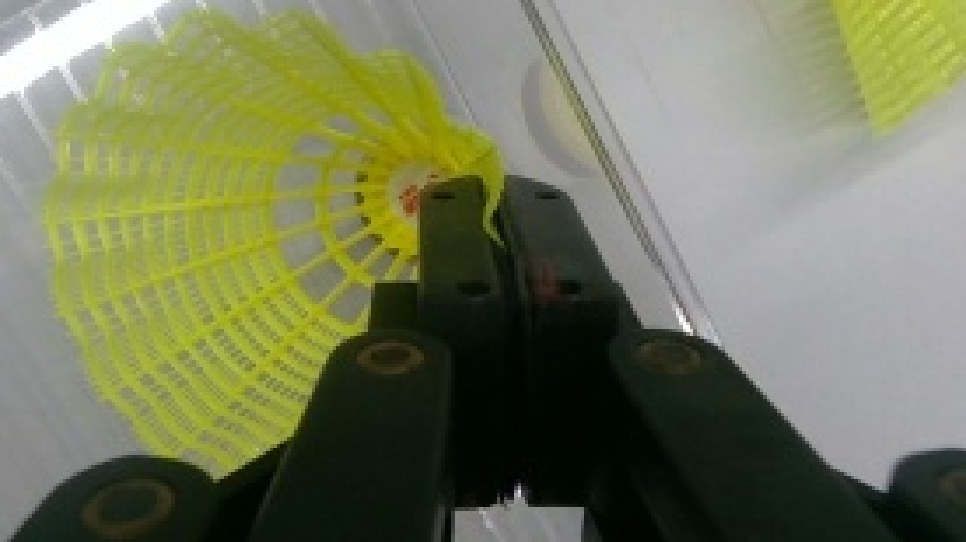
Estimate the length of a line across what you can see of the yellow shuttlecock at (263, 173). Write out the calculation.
True span ≈ 8.9 cm
Edge pixels: (88, 367), (372, 54)
Span in the image = √((372 - 88)² + (367 - 54)²) = 423 px
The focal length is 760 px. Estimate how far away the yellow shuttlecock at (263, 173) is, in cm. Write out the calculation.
Distance from the camera = focal length · true span / span in the image = 760 · 8.9 / 423 = 16.0 cm
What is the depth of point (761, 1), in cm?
20.5
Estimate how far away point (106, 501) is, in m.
0.061
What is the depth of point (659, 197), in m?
0.190
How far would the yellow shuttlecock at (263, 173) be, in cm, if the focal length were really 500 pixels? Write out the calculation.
Distance from the camera = focal length · true span / span in the image = 500 · 8.9 / 423 = 10.5 cm
